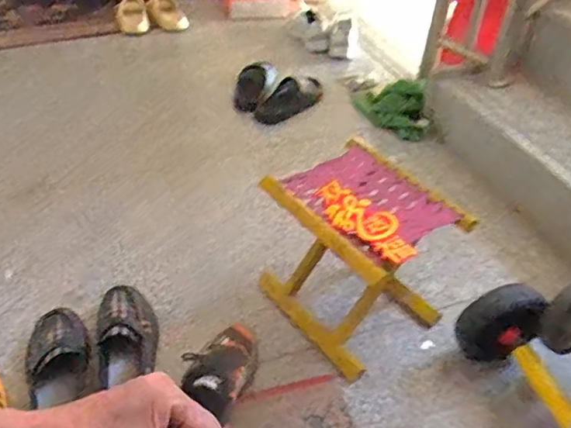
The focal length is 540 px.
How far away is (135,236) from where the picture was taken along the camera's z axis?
1144mm

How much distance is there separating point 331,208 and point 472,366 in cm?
36.4

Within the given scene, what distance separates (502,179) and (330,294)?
1.804ft

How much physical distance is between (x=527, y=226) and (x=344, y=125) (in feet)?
1.778

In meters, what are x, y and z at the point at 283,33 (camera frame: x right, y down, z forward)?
(-0.007, -0.615, 1.840)

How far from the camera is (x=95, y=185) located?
1266 mm

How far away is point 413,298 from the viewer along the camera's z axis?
3.427 ft

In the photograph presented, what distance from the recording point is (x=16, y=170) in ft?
4.234

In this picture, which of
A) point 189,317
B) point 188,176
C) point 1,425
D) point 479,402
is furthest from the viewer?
point 188,176

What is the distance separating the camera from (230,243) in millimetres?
1138

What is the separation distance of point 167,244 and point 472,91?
0.857 m

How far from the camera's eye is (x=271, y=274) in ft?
3.537

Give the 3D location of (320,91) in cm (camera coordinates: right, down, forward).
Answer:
(10.0, -34.9, 154.7)

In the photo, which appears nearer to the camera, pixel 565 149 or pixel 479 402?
pixel 479 402

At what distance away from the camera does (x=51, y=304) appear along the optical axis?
101.1cm

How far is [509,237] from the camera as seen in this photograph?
1187 mm

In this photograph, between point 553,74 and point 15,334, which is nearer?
point 15,334

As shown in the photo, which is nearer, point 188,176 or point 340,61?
point 188,176

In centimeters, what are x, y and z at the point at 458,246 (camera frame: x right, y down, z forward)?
(36.5, 7.0, 116.0)

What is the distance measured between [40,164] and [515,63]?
1.202 m

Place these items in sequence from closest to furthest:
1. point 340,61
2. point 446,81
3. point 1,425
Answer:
point 1,425
point 446,81
point 340,61

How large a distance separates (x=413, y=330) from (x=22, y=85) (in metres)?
1.272

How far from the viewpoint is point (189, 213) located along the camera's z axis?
1.200 m
